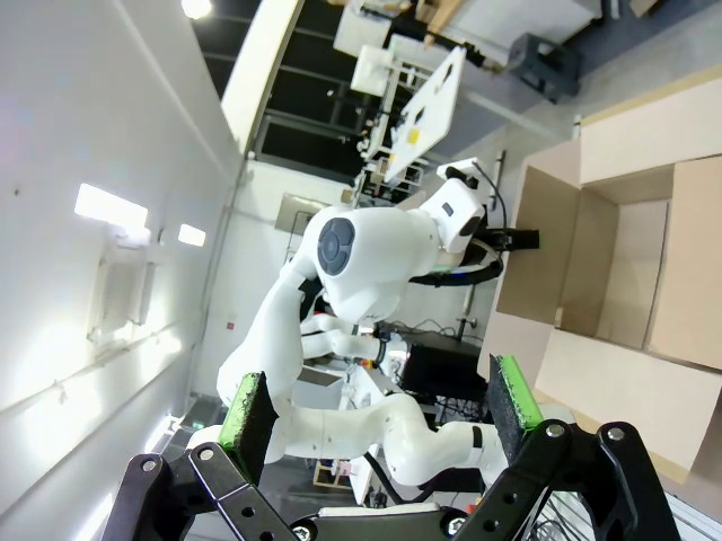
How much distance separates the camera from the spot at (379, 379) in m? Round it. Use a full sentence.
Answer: The camera sees the spot at (379, 379) at a depth of 1.7 m.
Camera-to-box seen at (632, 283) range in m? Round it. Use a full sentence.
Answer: Relative to the camera, the box seen at (632, 283) sits at a depth of 0.6 m.
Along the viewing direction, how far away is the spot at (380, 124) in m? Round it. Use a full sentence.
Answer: The distance between the camera and the spot at (380, 124) comes out to 2.7 m.
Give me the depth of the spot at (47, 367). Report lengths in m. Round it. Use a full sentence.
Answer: Along the camera's viewing axis, the spot at (47, 367) is 1.2 m out.
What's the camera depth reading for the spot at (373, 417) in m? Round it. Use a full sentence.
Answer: From the lens, the spot at (373, 417) is about 0.8 m away.
